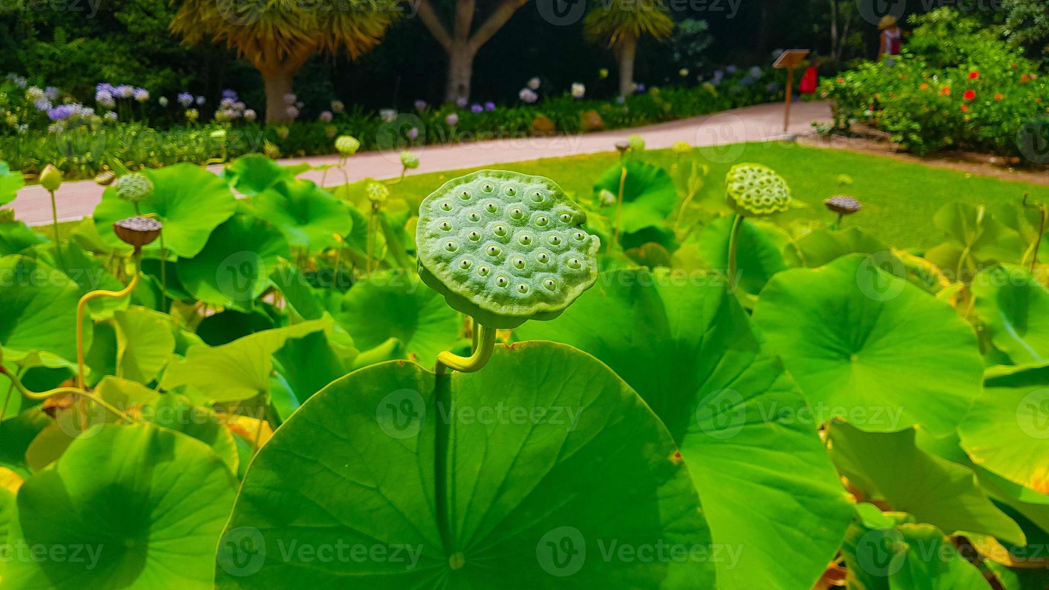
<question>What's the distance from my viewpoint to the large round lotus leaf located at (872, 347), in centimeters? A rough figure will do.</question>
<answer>Depth: 113cm.</answer>
